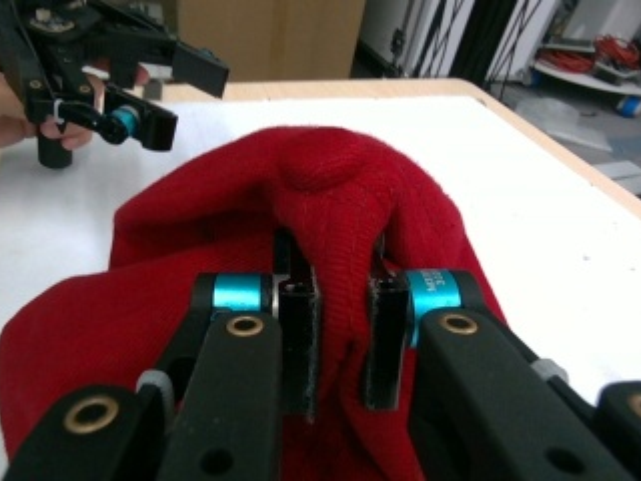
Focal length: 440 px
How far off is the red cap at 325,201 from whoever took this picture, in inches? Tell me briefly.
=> In camera coordinates, the red cap at 325,201 has a depth of 3.7 inches.
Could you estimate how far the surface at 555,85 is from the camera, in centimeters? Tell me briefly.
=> The surface at 555,85 sits 275.8 centimeters from the camera.
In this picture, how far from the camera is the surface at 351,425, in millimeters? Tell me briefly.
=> From where the picture was taken, the surface at 351,425 is about 96 millimeters away.
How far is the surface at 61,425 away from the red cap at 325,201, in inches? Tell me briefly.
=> The surface at 61,425 and the red cap at 325,201 are 2.5 inches apart.
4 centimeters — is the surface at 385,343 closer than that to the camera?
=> no
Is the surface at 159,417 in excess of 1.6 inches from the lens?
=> yes
